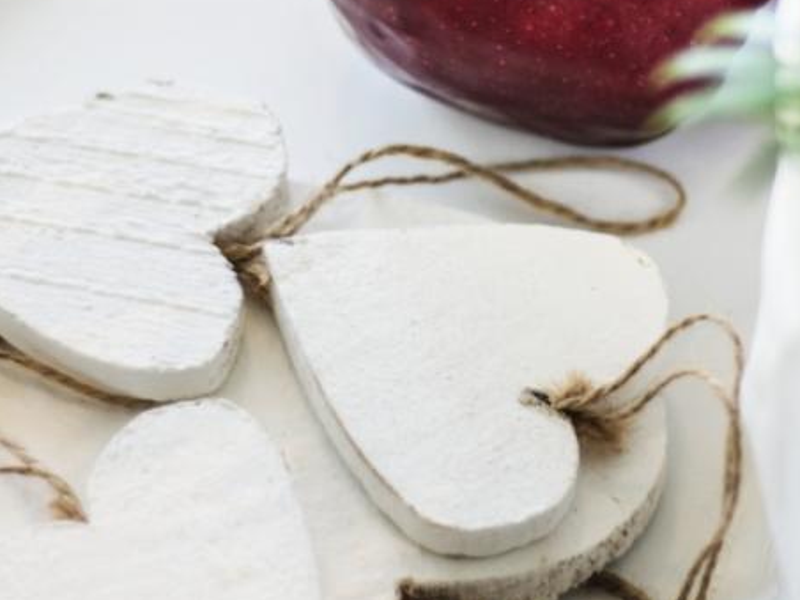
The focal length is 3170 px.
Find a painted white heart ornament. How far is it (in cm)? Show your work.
Position in the image: (461, 363)
Endpoints: (291, 356), (623, 367)
Size in the image = √((623 - 291)² + (367 - 356)²) = 332 px
True size ≈ 5.5 cm
Depth = focal length × true size / size in the image = 3170 × 5.5 / 332 = 52.5 cm
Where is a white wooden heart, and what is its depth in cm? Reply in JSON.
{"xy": [351, 584], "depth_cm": 50.4}
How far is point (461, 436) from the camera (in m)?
0.510
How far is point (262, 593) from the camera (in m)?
0.495
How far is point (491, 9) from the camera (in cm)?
55.5
